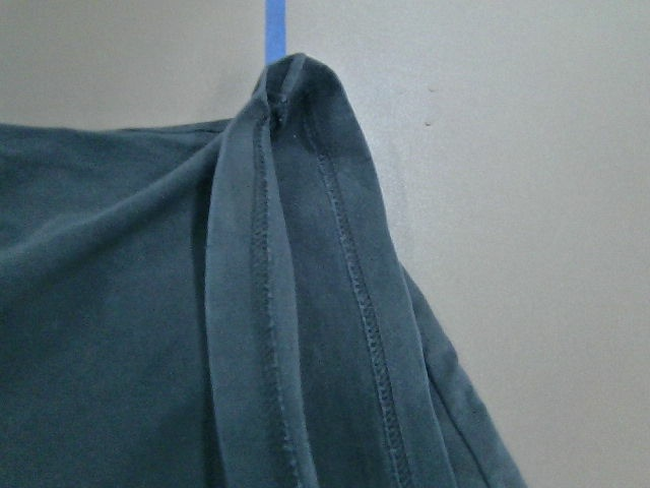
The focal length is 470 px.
Q: The spot at pixel (202, 474) is how far from the camera? A rough figure will do.
A: 15cm
Q: Estimate the camera's range to the spot at pixel (318, 434). A rough figure will do.
A: 16cm
Q: What's the as-the-crow-flies distance from the spot at pixel (385, 461) to the spot at pixel (603, 28)? A rough figure will do.
A: 28cm
Q: depth from camera for the spot at pixel (385, 461)
A rough figure will do.
A: 16cm
Q: Less than 10cm between the lens and the spot at pixel (603, 28)?
A: no
